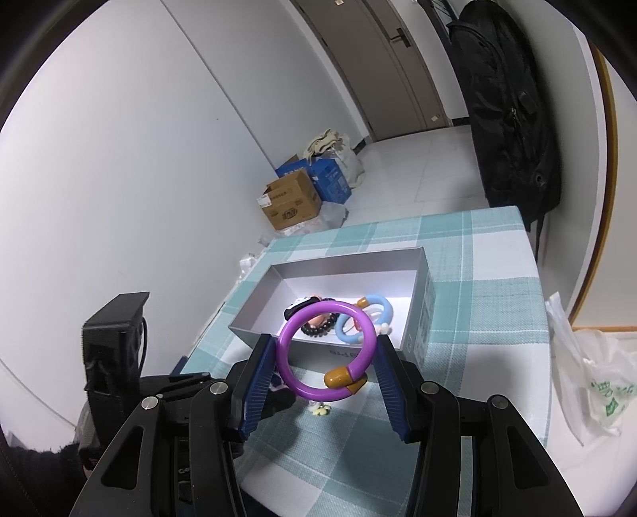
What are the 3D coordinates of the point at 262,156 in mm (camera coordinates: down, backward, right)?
(-710, -1292, -369)

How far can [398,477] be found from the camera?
0.400 feet

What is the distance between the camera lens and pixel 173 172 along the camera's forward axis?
2.926ft

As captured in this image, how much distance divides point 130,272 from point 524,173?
123.6cm

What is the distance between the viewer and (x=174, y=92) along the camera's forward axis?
0.788 metres

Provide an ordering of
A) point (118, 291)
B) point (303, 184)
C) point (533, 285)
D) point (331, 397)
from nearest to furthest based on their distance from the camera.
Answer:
point (331, 397) → point (533, 285) → point (118, 291) → point (303, 184)

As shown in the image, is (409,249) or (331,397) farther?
(409,249)

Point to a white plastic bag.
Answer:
[589,381]

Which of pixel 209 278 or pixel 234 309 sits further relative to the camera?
pixel 209 278

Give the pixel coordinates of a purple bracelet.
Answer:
(284, 350)

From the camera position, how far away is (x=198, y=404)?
0.063 metres

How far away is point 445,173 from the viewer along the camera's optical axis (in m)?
1.221

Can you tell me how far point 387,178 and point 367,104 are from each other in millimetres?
1207

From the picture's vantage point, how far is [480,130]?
30.9cm

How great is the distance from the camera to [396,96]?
180.9 cm

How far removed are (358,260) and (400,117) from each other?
243.7 cm

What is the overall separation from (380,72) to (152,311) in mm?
2548

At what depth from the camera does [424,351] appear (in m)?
0.181

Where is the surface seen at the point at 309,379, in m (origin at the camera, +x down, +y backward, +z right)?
(0.099, -0.222, -0.015)
